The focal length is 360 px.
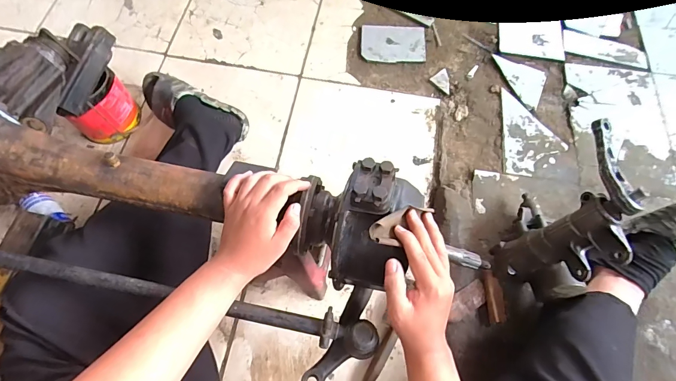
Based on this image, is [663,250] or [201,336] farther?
[663,250]

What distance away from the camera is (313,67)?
40.21 inches

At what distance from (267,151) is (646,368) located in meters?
0.961

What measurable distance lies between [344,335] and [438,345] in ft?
0.390

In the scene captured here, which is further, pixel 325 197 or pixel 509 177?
pixel 509 177

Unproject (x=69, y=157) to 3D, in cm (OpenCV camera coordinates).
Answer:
(-41.2, -5.1, 55.2)

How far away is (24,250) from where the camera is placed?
66.9 centimetres

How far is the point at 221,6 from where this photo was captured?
1.099 m

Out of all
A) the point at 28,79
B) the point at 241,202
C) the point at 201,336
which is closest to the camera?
the point at 201,336

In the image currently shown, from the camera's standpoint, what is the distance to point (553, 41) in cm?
103.6

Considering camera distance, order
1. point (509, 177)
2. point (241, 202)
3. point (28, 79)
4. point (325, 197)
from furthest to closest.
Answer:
point (509, 177)
point (28, 79)
point (325, 197)
point (241, 202)

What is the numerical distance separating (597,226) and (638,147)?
485mm

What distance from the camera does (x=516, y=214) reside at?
33.21 inches

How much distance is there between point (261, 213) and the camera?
0.470m

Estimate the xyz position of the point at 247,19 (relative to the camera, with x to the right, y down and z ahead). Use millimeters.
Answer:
(-271, -511, 1079)

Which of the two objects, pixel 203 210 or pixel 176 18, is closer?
pixel 203 210

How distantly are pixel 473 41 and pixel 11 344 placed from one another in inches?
47.87

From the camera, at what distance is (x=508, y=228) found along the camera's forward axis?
835mm

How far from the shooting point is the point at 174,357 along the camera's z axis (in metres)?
0.407

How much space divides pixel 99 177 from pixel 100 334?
0.759 ft

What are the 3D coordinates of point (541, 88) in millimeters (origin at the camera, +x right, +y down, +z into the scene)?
(553, -276, 982)

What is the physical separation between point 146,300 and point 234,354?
0.352 m

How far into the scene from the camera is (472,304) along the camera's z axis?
766 millimetres
